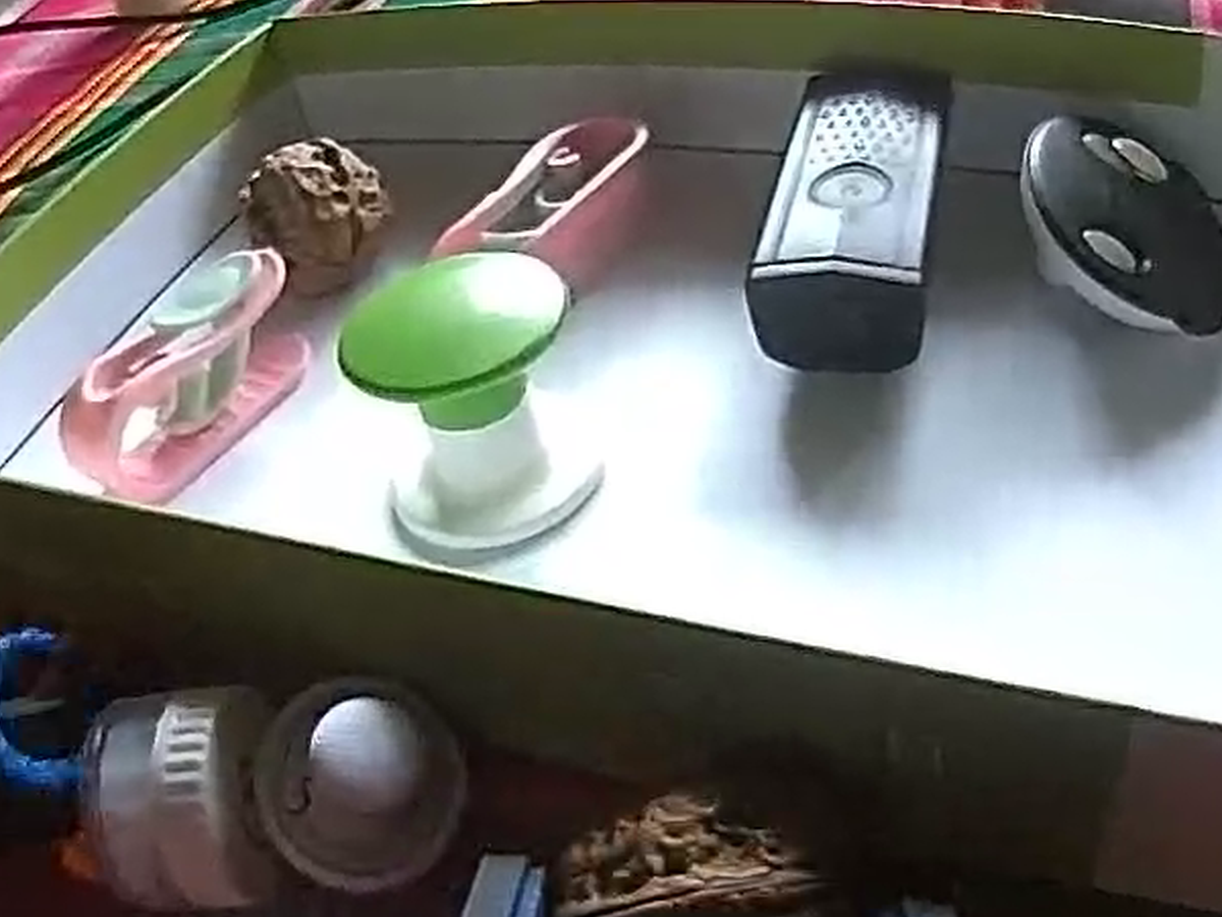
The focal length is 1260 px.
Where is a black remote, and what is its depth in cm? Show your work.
Pixel: (850, 214)
Opposite edges: (766, 213), (930, 230)
Apparent size = sqrt((930 - 766)^2 + (230 - 213)^2) = 165 px
Physical size: about 2.6 cm
Distance = focal length * physical size / apparent size = 1260 * 2.6 / 165 = 19.9 cm
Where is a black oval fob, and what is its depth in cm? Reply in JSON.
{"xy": [1127, 221], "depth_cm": 18.4}
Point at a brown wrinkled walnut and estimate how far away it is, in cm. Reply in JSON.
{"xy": [691, 893], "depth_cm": 11.2}
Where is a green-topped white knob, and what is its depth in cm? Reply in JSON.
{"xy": [455, 357], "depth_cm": 16.3}
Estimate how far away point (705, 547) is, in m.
0.177
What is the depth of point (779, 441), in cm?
18.9
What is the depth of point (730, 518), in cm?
18.0
